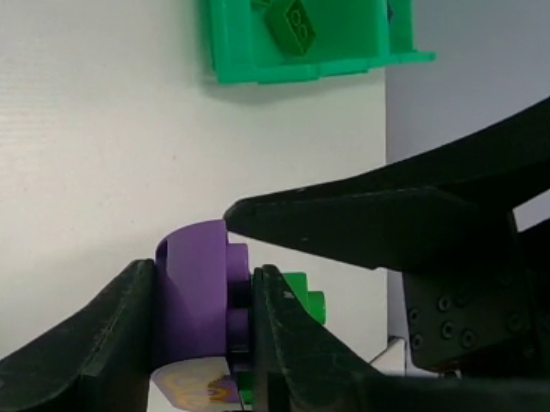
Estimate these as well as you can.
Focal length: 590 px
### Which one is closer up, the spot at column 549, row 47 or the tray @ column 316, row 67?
The tray @ column 316, row 67

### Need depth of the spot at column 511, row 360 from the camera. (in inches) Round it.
7 inches

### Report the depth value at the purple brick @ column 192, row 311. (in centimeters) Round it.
12 centimeters

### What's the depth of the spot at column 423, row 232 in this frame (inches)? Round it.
8 inches

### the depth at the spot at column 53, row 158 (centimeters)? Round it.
34 centimeters

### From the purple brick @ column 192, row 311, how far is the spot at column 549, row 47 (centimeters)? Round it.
69 centimeters

